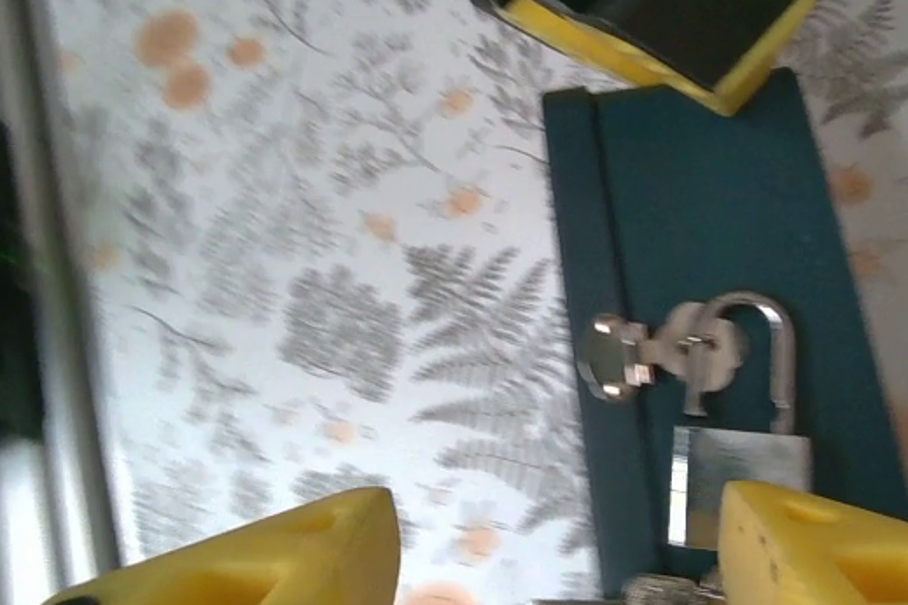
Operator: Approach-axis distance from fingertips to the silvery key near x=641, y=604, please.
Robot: Along where the gripper points, the separation between its tips and the silvery key near x=641, y=604 is 3.4 cm.
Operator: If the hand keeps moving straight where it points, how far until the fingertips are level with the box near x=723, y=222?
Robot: The along-axis distance from the fingertips to the box near x=723, y=222 works out to 9.9 cm.
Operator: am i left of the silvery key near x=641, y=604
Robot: Yes
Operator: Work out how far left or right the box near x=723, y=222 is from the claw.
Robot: Measured sideways from the fingers, the position of the box near x=723, y=222 is 4.6 cm right.
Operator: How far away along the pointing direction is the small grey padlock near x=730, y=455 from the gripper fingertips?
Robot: Along the gripper's pointing direction, the small grey padlock near x=730, y=455 lies ahead of the fingertips by 5.2 cm.
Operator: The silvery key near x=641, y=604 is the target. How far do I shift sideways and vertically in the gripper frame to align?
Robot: To line the gripper up with the silvery key near x=641, y=604 in its own frame, it should move 1.9 cm right and 6.2 cm down.
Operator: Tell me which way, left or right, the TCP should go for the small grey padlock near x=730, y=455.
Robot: To grasp the small grey padlock near x=730, y=455, the jaws have to slide right.
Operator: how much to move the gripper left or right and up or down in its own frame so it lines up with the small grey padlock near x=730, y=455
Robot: Aligning the claw with the small grey padlock near x=730, y=455 in the gripper's frame takes 4.0 cm right and 3.5 cm down.
